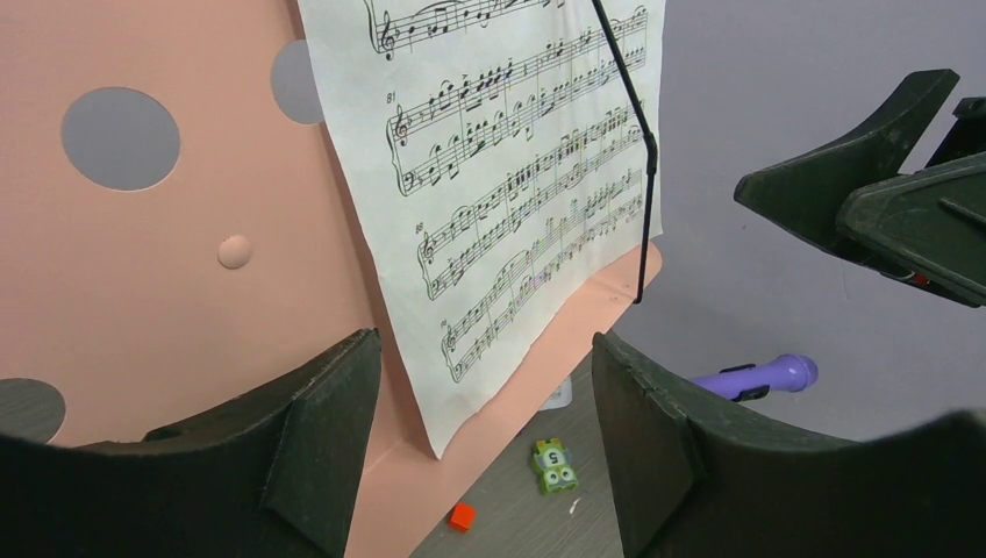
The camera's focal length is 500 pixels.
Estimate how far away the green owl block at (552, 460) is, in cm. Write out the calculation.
True size: about 6.8 cm
Endpoints: (547, 441), (560, 490)
Size in pixels = sqrt((560 - 547)^2 + (490 - 441)^2) = 51 px
Depth = focal length * true size / size in pixels = 500 * 6.8 / 51 = 66.7 cm
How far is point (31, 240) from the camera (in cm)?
8.9
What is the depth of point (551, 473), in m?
0.69
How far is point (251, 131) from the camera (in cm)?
11.3
